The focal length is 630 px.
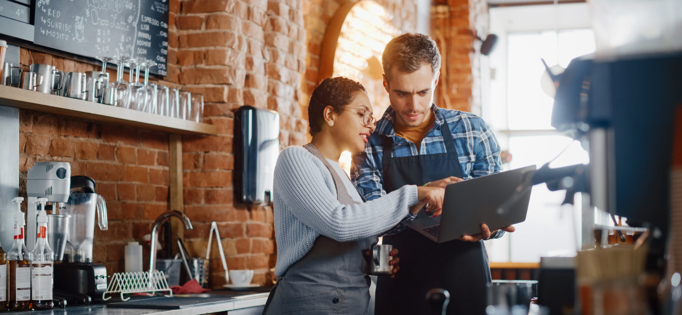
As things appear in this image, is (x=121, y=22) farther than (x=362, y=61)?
No

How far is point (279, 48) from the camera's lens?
10.9ft

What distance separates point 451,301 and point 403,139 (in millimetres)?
584

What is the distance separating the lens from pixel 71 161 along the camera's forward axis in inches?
100.0

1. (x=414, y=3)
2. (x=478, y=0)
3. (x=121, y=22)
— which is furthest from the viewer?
(x=478, y=0)

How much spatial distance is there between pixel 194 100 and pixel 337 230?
1.49 metres

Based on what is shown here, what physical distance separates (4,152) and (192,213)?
935 mm

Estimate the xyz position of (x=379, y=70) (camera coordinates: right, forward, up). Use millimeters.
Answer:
(270, 4372, 603)

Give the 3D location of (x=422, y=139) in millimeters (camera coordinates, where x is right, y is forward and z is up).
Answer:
(292, 2240, 66)

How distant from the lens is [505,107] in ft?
24.9

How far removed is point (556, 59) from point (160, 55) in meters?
5.76

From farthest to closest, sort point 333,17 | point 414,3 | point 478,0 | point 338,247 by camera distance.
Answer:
point 478,0
point 414,3
point 333,17
point 338,247

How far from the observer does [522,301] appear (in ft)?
3.72

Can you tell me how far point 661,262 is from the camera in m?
0.77

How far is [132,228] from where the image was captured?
281 cm

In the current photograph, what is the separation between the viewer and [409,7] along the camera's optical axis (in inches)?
213

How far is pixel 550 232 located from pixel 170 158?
5410 millimetres

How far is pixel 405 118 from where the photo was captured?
223cm

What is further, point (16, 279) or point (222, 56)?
point (222, 56)

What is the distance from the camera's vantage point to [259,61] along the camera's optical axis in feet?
10.4

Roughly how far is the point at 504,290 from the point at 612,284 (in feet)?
0.85

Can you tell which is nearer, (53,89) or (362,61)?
(53,89)

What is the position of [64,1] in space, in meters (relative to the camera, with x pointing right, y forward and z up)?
(-1.10, 2.52, 0.62)
